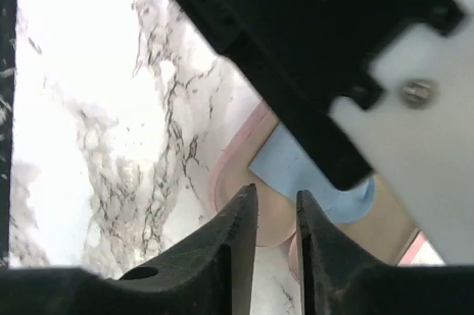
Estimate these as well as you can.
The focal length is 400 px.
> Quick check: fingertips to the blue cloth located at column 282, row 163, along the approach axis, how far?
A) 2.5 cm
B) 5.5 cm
B
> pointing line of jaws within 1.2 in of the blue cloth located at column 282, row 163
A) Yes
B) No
B
